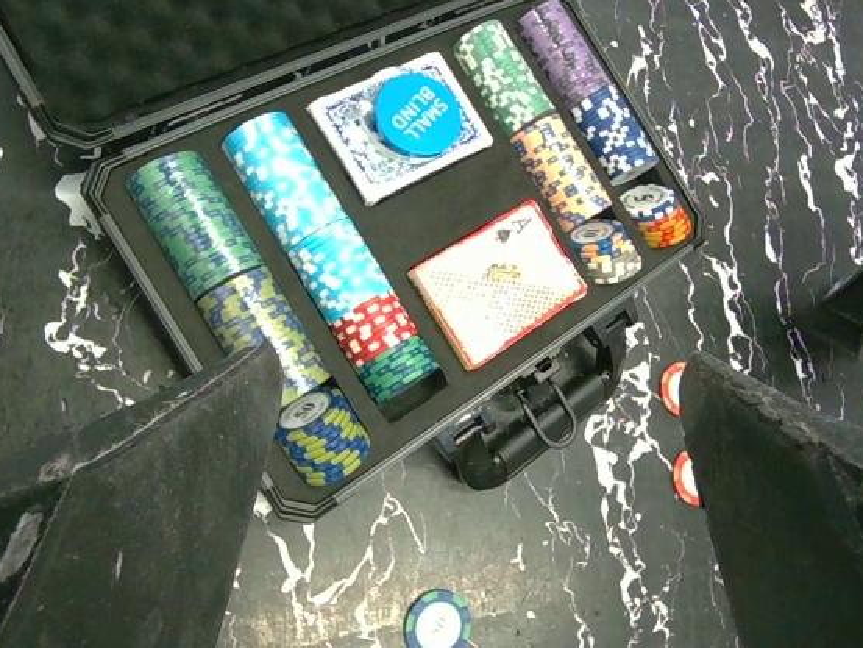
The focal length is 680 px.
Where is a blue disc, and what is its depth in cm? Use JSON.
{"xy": [417, 110], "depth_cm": 37.7}
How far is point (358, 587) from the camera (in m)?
0.382
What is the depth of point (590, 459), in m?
0.454
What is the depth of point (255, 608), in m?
0.360
